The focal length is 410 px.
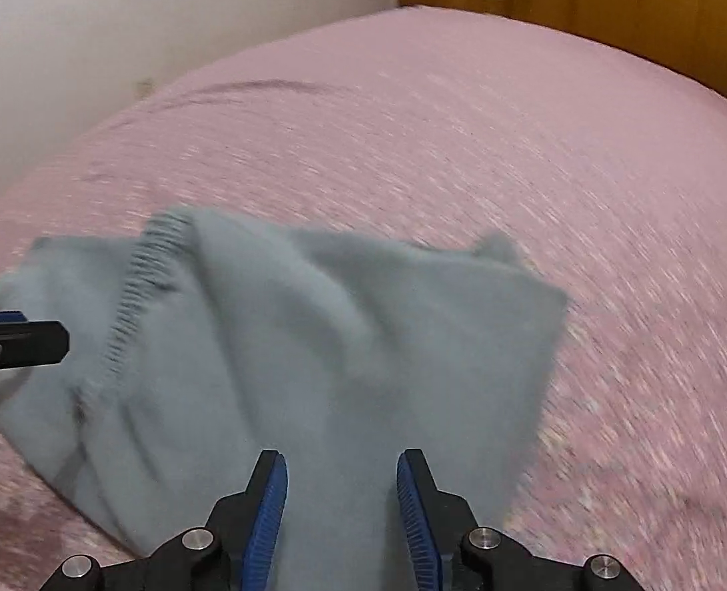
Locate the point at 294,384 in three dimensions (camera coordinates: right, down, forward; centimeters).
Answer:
(-2.7, 3.5, 15.7)

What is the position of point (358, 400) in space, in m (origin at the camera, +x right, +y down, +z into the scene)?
(-0.002, 0.040, 0.152)

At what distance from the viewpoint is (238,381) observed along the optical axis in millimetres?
160

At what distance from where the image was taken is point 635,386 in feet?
0.513

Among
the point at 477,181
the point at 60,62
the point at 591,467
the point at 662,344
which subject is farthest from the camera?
the point at 60,62

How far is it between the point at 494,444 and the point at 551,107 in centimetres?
41.8

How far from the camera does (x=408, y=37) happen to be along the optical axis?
66.2 cm

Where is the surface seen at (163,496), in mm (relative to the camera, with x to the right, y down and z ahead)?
(-77, 76, 130)

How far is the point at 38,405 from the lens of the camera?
158 mm

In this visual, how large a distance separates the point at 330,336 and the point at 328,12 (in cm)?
280.8

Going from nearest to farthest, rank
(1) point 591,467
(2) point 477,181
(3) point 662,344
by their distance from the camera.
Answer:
(1) point 591,467
(3) point 662,344
(2) point 477,181

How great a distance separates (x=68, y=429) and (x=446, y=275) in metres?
0.198

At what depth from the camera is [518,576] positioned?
0.189ft

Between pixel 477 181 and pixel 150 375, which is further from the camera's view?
pixel 477 181

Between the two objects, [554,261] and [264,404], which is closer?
[264,404]

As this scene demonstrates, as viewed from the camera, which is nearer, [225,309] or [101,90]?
[225,309]

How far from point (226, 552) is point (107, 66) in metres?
1.825

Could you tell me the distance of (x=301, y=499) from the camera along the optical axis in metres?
0.128

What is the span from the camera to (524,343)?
0.170 meters

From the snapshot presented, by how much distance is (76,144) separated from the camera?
41.8cm

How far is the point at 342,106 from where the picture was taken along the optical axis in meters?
0.379

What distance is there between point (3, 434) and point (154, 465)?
0.377ft
